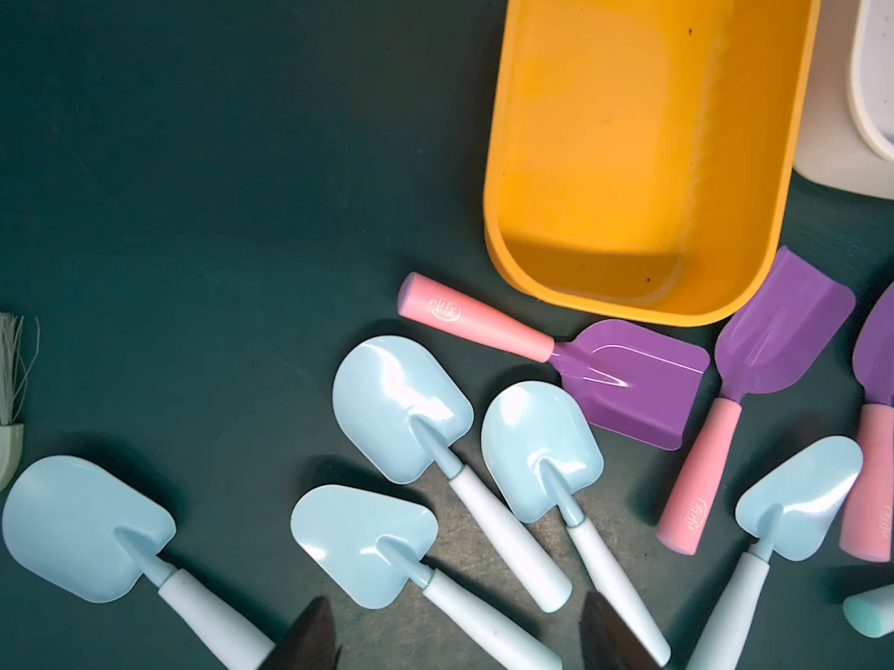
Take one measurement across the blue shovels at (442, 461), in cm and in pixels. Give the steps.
True size: about 20.2 cm
Edge pixels: (352, 350), (561, 606)
Size in the image = sqrt((561 - 352)^2 + (606 - 350)^2) = 330 px
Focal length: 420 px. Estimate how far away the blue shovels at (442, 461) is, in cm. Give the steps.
Distance = focal length * true size / size in the image = 420 * 20.2 / 330 = 25.7 cm
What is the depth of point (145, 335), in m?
0.259
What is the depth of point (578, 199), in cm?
27.9
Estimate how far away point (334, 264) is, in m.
0.268
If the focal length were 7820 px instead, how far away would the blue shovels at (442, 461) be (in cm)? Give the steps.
Distance = focal length * true size / size in the image = 7820 * 20.2 / 330 = 478.7 cm
